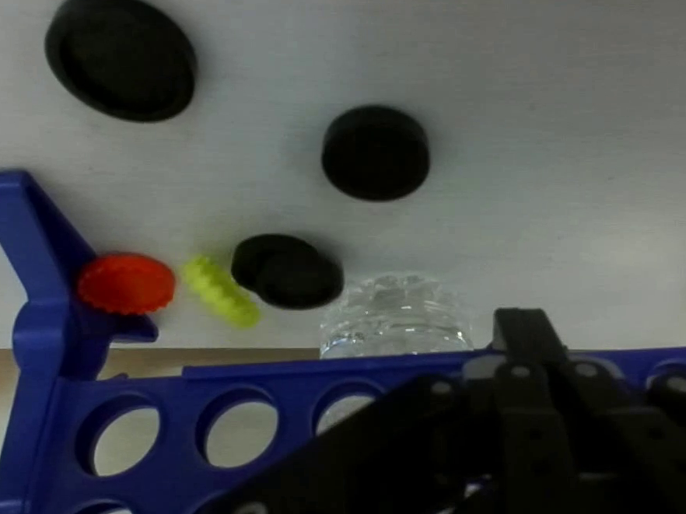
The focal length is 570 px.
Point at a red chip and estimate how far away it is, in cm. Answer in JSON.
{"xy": [125, 283], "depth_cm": 20.7}
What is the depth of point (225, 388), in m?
0.163
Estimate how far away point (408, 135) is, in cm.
16.1
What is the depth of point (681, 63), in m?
0.154
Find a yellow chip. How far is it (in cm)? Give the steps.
Location: (222, 290)
Endpoints: (206, 307), (234, 281)
Size in pixels = √((234 - 206)² + (307 - 281)²) = 38 px
Actual size ≈ 1.5 cm
Depth = focal length × actual size / size in pixels = 570 × 1.5 / 38 = 22.5 cm
